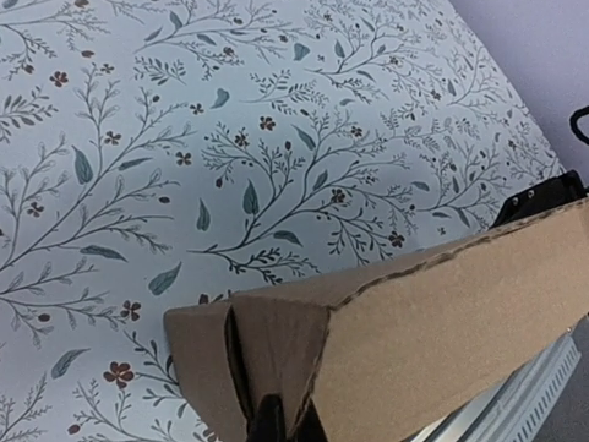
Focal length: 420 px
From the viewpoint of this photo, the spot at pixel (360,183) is 16 in away.
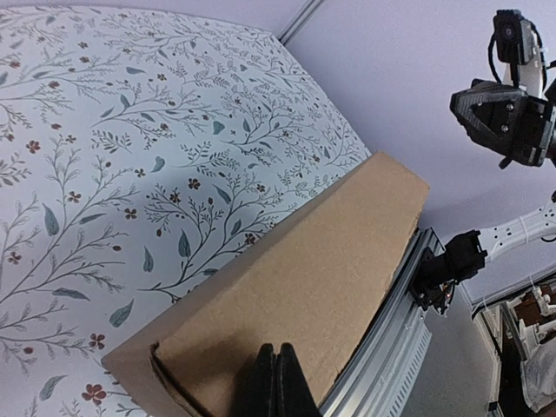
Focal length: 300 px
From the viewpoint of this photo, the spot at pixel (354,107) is 31 in away.
